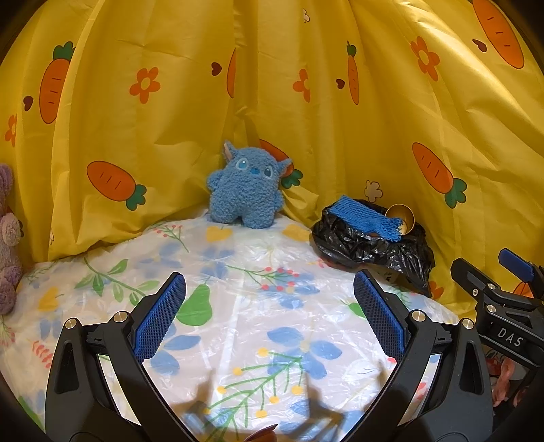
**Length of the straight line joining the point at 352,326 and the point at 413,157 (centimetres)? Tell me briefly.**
About 38.6 cm, straight-line.

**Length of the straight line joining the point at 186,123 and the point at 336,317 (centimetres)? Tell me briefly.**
About 46.8 cm, straight-line.

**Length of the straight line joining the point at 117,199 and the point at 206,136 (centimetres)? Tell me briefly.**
About 26.1 cm, straight-line.

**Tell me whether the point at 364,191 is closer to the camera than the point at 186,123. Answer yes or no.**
no

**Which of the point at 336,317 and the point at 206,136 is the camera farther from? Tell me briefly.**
The point at 206,136 is the farther one.

